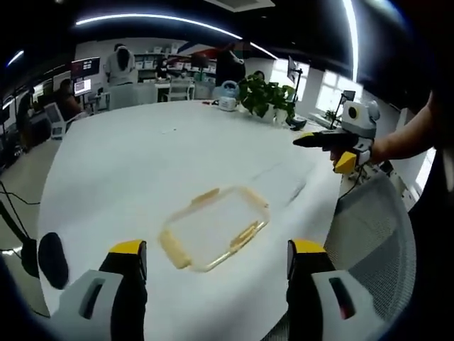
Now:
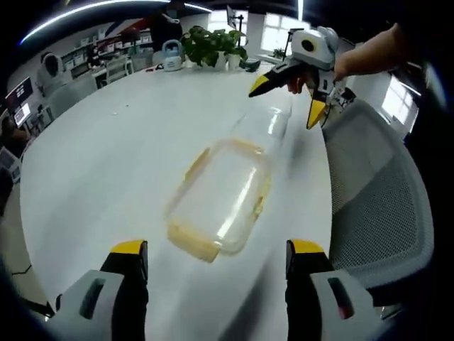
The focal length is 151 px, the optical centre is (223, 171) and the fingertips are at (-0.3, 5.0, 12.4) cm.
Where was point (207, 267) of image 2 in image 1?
[175, 271]
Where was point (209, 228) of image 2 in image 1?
[191, 245]
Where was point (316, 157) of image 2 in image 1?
[316, 224]
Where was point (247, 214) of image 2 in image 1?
[226, 248]
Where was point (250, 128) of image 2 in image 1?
[267, 184]
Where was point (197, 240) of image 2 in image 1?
[177, 248]
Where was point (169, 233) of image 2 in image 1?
[160, 234]
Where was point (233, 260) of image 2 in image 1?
[196, 275]
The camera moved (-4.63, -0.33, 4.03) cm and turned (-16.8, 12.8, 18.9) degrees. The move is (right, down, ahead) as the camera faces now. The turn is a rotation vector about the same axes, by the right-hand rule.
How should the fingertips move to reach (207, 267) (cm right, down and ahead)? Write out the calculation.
In image 1: (175, 271)
Lens distortion: noticeable, but triangulation still works here
Without the rotation = (175, 271) rotated by (16.8, -12.8, -18.9) degrees = (172, 235)
Disparity in x = 172 - 207 = -35 px
Pixels from centre = 172 - 223 = -51 px
Depth = (focal length · move right - pixels from centre · move ahead) / disparity = (151 · (-4.63) - (-51) · 4.03) / (-35) = (-699.13 - (-205.53)) / (-35) = -493.6 / (-35) = 14.1 cm
Right of the camera ≈ -1.7 cm
Down from the camera ≈ 10.5 cm
From the fingertips = (right, down, depth) - fingertips = (-1.7, 10.5, 14.1) - (-0.3, 5.0, 12.4) = (-1.4, 5.5, 1.7) cm
Between the fingers? no
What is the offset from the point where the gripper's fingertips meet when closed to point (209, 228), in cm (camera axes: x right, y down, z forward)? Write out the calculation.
In image 1: (191, 245)
Lens distortion: small
Without the rotation = (191, 245) rotated by (16.8, -12.8, -18.9) degrees = (177, 210)
Disparity in x = 177 - 209 = -32 px
Pixels from centre = 177 - 223 = -46 px
Depth = (focal length · move right - pixels from centre · move ahead) / disparity = (151 · (-4.63) - (-46) · 4.03) / (-32) = (-699.13 - (-185.38)) / (-32) = -513.75 / (-32) = 16.1 cm
Right of the camera ≈ -1.6 cm
Down from the camera ≈ 6.4 cm
From the fingertips = (right, down, depth) - fingertips = (-1.6, 6.4, 16.1) - (-0.3, 5.0, 12.4) = (-1.3, 1.4, 3.7) cm
Between the fingers? no
